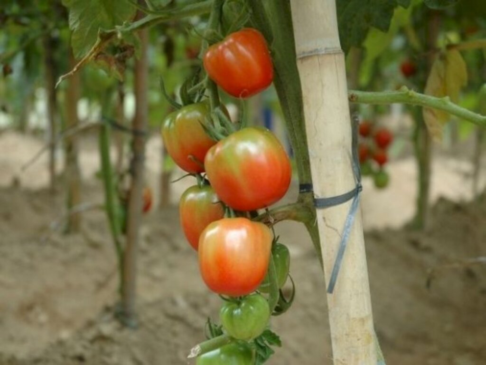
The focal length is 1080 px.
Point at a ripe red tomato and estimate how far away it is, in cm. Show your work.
Location: (248, 168)
Edge pixels: (204, 161), (290, 177)
Apparent size = √((290 − 204)² + (177 − 161)²) = 87 px
Real size ≈ 6.5 cm
Depth = focal length × real size / apparent size = 1080 × 6.5 / 87 = 80.7 cm
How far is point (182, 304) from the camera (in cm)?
170.4
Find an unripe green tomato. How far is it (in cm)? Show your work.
Location: (245, 317)
Edge pixels: (222, 326), (269, 307)
Apparent size = √((269 − 222)² + (326 − 307)²) = 51 px
Real size ≈ 3.7 cm
Depth = focal length × real size / apparent size = 1080 × 3.7 / 51 = 78.4 cm
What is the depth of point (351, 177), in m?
0.819
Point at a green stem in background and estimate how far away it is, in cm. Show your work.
Location: (110, 196)
Edge pixels: (102, 124), (121, 292)
Apparent size = √((121 − 102)² + (292 − 124)²) = 169 px
Real size ≈ 24.1 cm
Depth = focal length × real size / apparent size = 1080 × 24.1 / 169 = 154.0 cm
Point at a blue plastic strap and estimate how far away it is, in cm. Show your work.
Location: (351, 207)
Edge pixels: (331, 292), (356, 116)
Apparent size = √((356 − 331)² + (292 − 116)²) = 178 px
Real size ≈ 13.4 cm
Depth = focal length × real size / apparent size = 1080 × 13.4 / 178 = 81.3 cm
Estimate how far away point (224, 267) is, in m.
0.787
